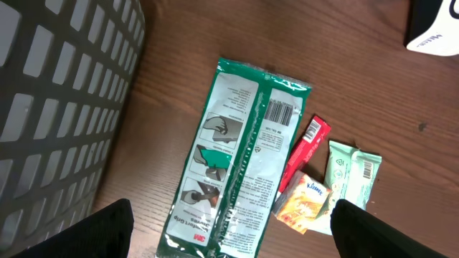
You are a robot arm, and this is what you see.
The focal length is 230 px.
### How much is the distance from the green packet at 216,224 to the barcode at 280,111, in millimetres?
180 mm.

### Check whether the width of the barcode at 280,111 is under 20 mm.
Nope.

